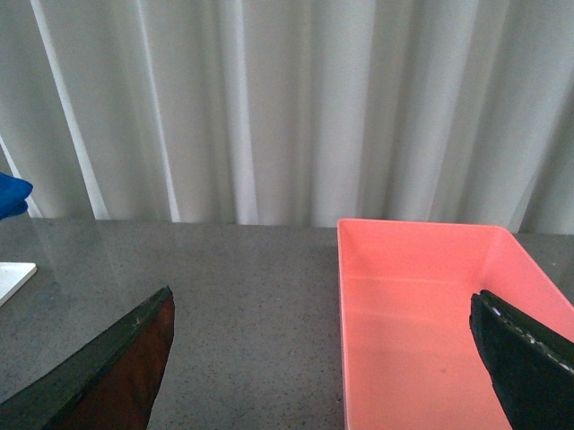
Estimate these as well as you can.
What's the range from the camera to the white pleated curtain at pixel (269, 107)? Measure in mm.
around 619 mm

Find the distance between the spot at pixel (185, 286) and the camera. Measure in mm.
around 567 mm

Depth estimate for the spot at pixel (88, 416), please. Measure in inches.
around 2.6 in

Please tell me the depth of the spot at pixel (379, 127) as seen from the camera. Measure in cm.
around 64.3 cm

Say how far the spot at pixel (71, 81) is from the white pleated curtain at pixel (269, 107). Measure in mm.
around 341 mm

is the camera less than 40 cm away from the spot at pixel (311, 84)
no

